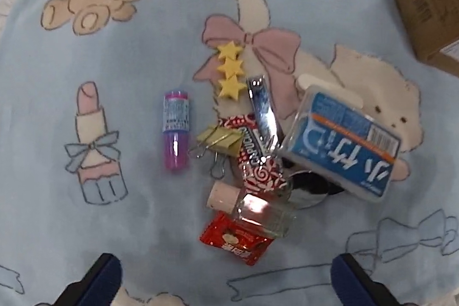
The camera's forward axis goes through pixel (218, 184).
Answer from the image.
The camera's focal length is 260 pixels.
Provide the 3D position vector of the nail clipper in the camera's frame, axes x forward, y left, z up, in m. [0.174, -0.025, 0.048]
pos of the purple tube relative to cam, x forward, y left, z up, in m [0.163, 0.033, 0.031]
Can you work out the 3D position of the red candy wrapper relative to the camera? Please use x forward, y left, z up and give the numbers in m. [0.157, -0.006, -0.038]
